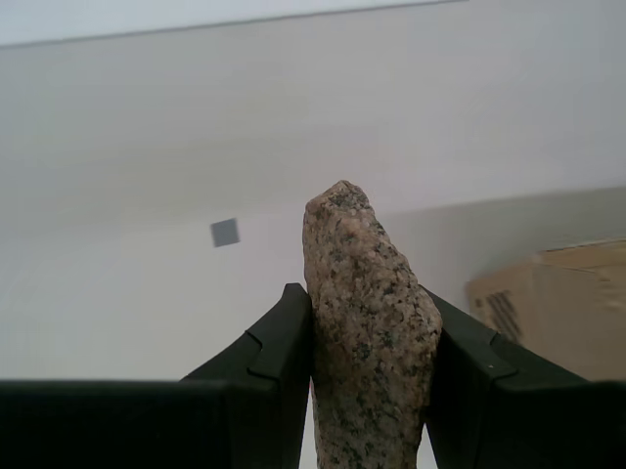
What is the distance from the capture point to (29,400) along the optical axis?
0.035m

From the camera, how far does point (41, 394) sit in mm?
35
